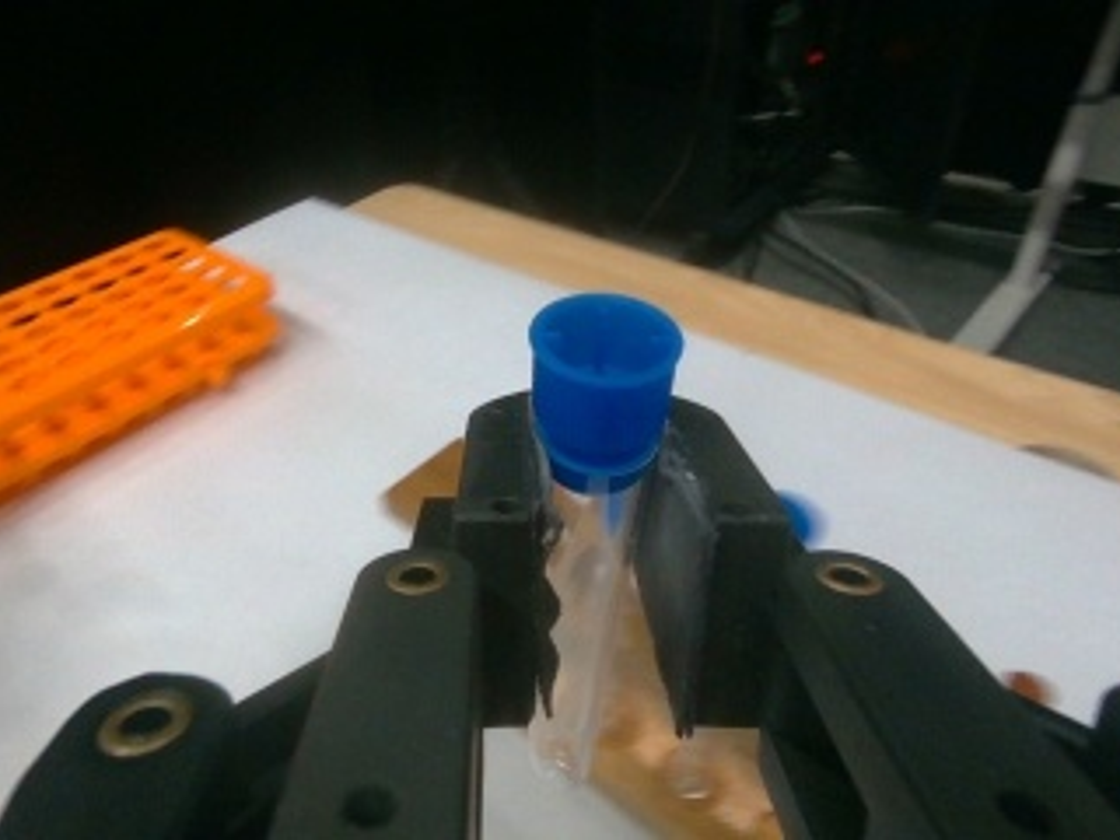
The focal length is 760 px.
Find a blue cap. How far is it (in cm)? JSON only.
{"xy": [603, 341], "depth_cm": 7.0}
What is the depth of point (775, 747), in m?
0.07
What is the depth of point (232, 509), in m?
0.35
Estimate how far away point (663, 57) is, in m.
1.44
